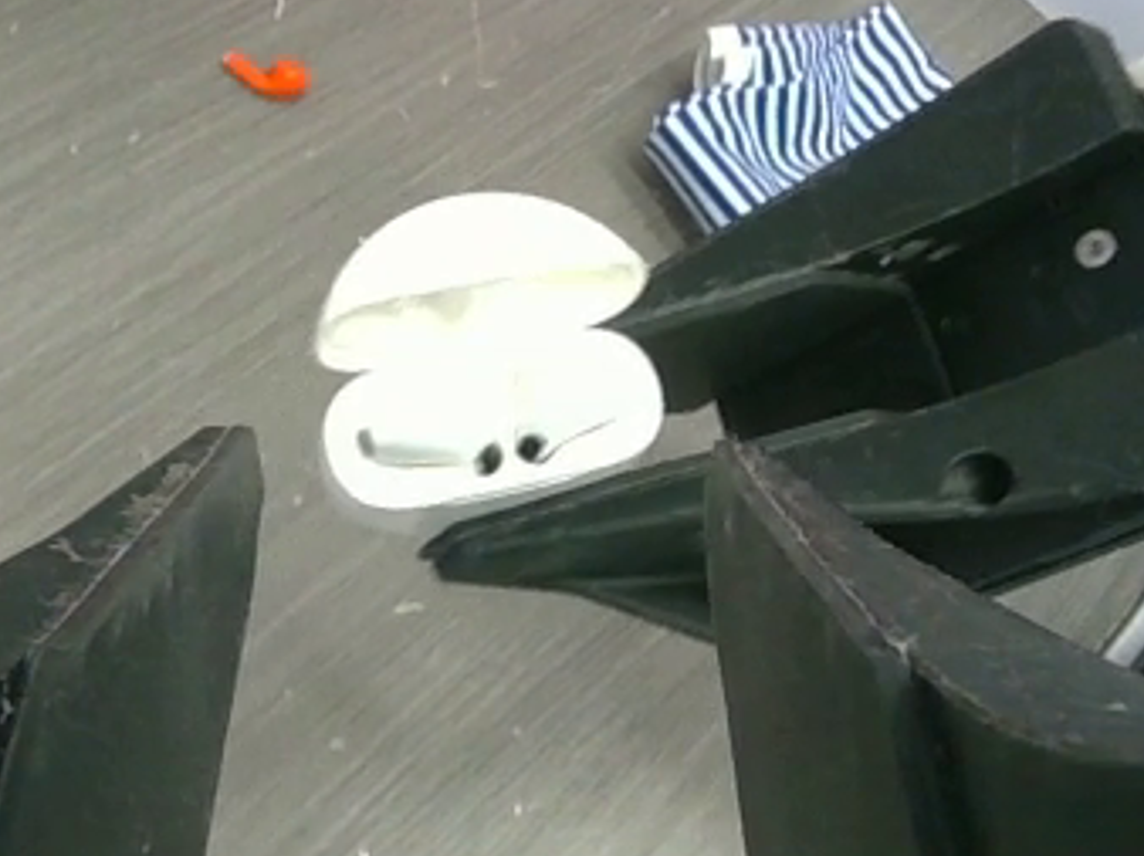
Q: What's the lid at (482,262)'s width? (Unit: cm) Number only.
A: 1.9
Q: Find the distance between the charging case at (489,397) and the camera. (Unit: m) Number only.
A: 0.181
